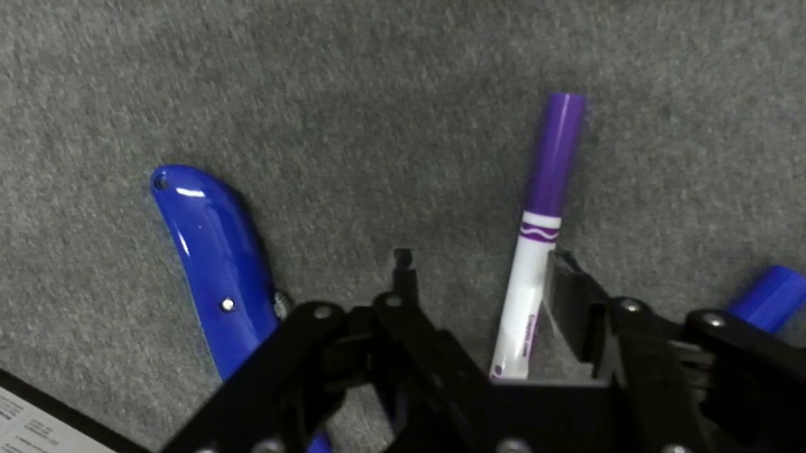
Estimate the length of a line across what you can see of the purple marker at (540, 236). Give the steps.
Real span ≈ 1.4 cm
Endpoints: (519, 232), (555, 240)
Apparent span = sqrt((555 - 519)^2 + (240 - 232)^2) = 37 px
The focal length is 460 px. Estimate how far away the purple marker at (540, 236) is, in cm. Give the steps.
Distance = focal length * real span / apparent span = 460 * 1.4 / 37 = 17.4 cm
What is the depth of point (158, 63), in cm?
17.7
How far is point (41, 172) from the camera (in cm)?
18.6
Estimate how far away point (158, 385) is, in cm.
20.6
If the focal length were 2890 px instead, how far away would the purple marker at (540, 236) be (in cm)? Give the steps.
Distance = focal length * real span / apparent span = 2890 * 1.4 / 37 = 109.4 cm
